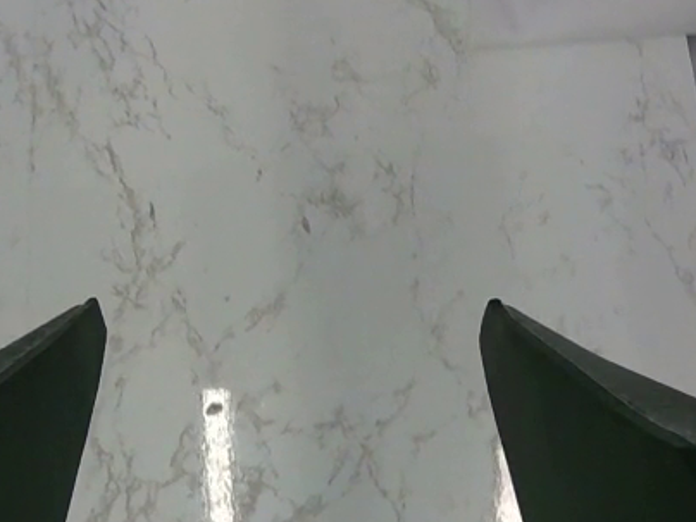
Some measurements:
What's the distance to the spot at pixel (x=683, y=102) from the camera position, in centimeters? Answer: Approx. 46.7 cm
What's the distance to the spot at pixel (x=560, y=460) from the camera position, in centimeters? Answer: Approx. 11.0 cm
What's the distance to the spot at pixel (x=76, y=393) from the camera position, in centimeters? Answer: Approx. 12.9 cm
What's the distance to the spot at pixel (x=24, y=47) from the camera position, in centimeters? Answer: Approx. 57.3 cm
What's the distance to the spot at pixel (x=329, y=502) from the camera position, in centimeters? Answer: Approx. 47.1 cm
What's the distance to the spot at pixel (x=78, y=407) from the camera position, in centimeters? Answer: Approx. 13.1 cm
